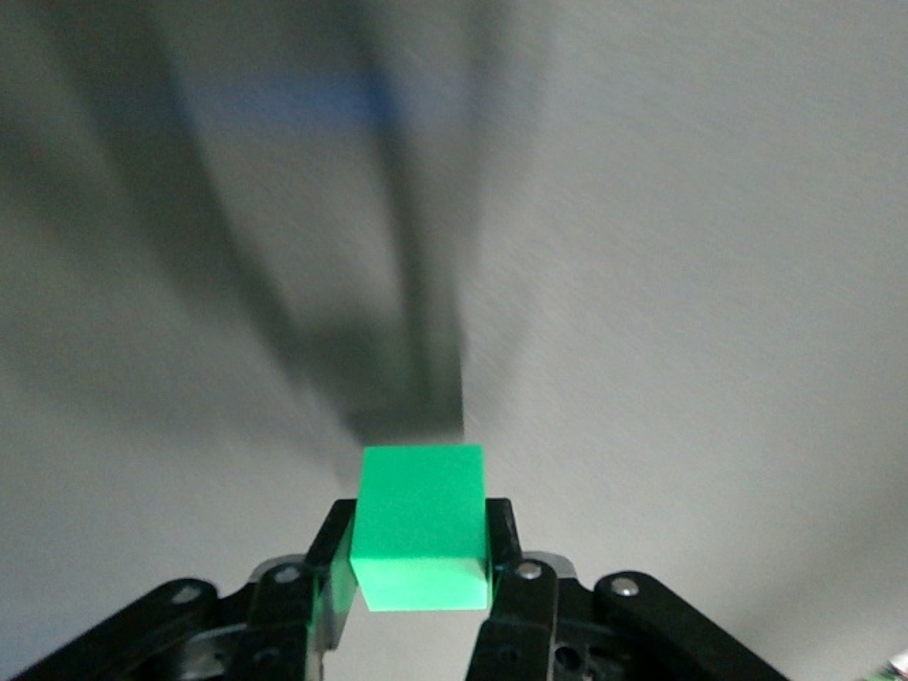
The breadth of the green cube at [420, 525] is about 3.3 centimetres.
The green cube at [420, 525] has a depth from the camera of 13.8 centimetres.
